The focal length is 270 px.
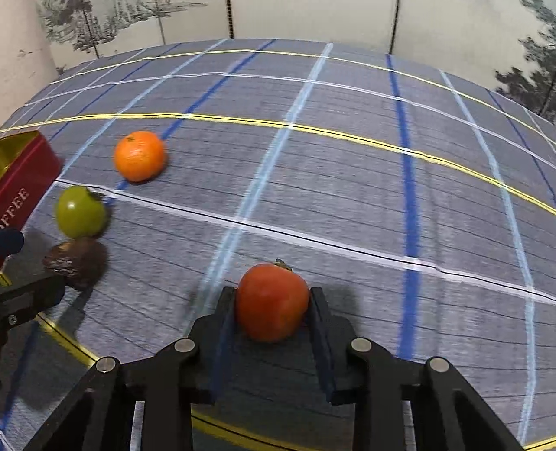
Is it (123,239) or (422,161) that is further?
(422,161)

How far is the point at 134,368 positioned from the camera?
6.5 cm

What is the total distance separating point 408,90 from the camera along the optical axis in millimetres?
279

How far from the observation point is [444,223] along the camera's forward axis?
15.4 cm

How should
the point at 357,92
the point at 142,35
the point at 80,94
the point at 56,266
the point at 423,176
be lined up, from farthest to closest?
the point at 142,35
the point at 80,94
the point at 357,92
the point at 423,176
the point at 56,266

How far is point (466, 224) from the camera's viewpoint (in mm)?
153

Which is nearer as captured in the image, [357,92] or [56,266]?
[56,266]

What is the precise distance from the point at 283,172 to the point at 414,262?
105 millimetres

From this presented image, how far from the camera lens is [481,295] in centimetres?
12.2

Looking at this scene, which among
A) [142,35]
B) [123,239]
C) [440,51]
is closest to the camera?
[123,239]

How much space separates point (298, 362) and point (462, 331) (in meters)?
0.091

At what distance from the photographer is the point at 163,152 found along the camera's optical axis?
0.177 metres

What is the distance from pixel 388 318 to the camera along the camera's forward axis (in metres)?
0.120

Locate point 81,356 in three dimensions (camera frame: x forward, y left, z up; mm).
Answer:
(104, 109, -73)

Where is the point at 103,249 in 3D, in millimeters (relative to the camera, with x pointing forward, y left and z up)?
(142, 111, -15)

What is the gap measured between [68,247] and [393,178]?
21.8 cm

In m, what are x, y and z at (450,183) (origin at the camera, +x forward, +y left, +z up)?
(0.177, -0.137, 0.033)

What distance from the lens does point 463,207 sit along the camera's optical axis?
0.536 feet

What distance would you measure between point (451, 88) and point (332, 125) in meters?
0.264

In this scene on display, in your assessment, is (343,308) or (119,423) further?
(343,308)

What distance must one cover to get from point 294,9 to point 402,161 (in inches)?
27.32

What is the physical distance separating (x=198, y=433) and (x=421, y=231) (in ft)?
0.547

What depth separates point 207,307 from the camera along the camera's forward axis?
0.414ft
